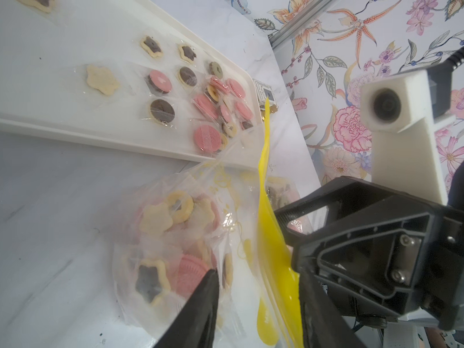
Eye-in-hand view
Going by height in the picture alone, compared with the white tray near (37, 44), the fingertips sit lower.
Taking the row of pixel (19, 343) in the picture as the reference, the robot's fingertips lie above it.
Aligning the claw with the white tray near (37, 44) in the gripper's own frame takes 21 cm to the left and 10 cm up.
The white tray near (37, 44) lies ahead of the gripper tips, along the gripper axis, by 15 cm.
